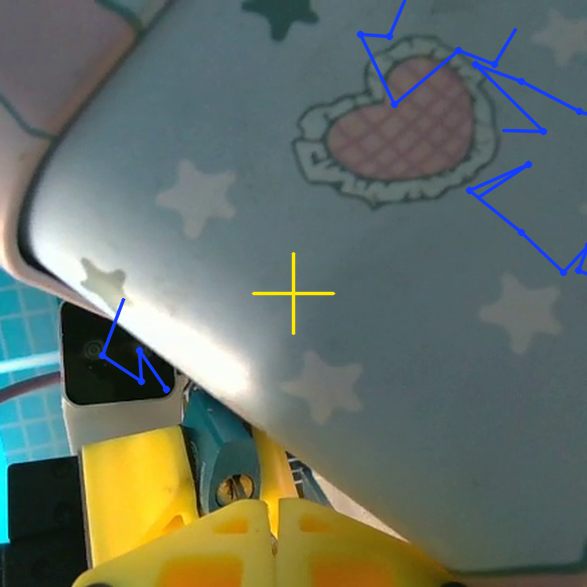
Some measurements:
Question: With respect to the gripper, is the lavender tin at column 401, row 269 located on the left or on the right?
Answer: Right.

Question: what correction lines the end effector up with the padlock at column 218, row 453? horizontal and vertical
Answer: Left 12mm, up 0mm.

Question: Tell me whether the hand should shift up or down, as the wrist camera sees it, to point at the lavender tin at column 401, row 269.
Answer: Up.

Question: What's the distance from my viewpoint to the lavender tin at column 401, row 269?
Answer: 51mm.

